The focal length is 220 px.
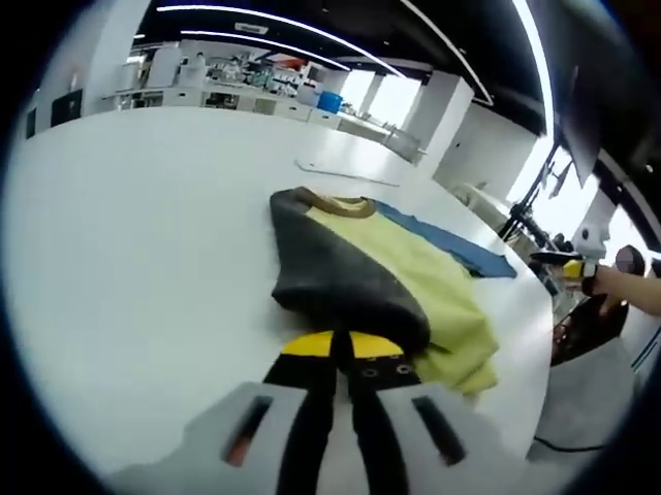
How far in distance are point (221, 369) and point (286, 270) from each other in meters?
0.09

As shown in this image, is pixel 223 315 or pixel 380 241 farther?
pixel 380 241

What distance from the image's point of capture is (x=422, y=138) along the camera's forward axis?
3757mm

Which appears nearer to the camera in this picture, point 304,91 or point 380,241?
point 380,241

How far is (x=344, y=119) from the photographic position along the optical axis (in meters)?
2.36

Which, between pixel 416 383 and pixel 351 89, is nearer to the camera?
pixel 416 383

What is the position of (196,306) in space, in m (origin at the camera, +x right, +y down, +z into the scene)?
(-0.105, 0.047, 0.131)

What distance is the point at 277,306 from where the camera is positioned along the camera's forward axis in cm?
16.1

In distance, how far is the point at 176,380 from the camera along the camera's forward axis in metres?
0.09

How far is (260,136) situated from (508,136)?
514.7 cm

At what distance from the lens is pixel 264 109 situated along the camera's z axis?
6.292 feet

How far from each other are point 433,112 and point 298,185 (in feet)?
14.51

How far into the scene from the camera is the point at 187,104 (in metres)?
1.34

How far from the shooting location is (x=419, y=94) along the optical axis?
4.10 metres

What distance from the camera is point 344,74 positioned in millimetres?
5492

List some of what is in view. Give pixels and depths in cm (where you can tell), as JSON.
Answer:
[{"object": "blue sleeve", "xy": [448, 237], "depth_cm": 40.9}, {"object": "white table", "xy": [134, 227]}, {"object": "garment", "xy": [403, 270], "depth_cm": 24.2}, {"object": "brown collar", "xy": [341, 206], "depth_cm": 31.1}]

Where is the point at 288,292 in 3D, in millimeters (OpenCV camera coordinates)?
(-33, 32, 139)

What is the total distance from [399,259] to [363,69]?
23.862 feet
